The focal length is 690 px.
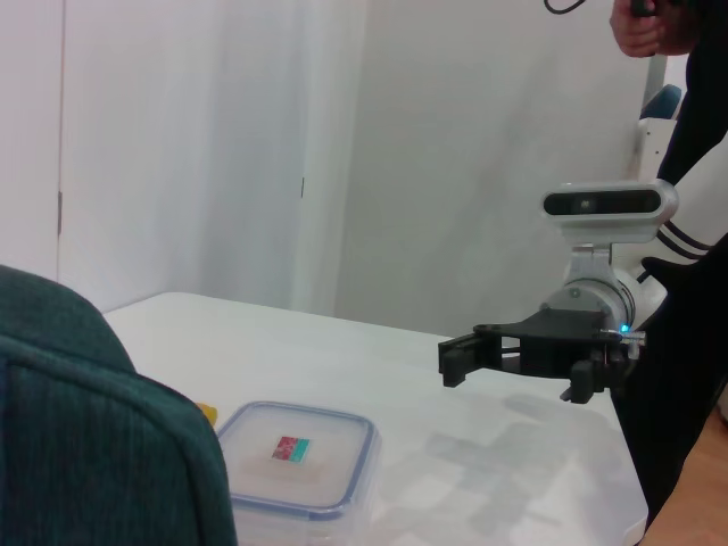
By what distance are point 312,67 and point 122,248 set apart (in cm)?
62.4

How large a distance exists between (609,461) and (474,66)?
115.7 cm

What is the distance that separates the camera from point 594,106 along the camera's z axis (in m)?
1.556

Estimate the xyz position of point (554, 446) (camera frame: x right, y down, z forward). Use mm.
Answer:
(168, 146, 596)

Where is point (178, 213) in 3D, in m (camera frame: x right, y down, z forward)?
(-0.236, -0.083, 0.914)

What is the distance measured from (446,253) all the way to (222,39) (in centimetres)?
83.8

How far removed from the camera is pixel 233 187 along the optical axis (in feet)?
3.470

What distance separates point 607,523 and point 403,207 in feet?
3.921

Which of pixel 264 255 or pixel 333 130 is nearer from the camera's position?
pixel 264 255

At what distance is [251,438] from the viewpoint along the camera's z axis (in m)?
0.477

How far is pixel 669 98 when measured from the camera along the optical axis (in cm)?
164.1

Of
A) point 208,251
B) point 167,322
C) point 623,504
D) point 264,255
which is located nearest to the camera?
point 623,504

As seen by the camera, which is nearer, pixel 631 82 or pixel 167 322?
pixel 167 322

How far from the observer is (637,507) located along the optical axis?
0.505m

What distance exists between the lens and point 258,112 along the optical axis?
1100mm

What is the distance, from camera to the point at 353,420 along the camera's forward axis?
504 millimetres

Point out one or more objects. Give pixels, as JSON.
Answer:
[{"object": "clear lunch box", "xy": [296, 454]}]

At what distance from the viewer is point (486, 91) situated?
1.562 metres
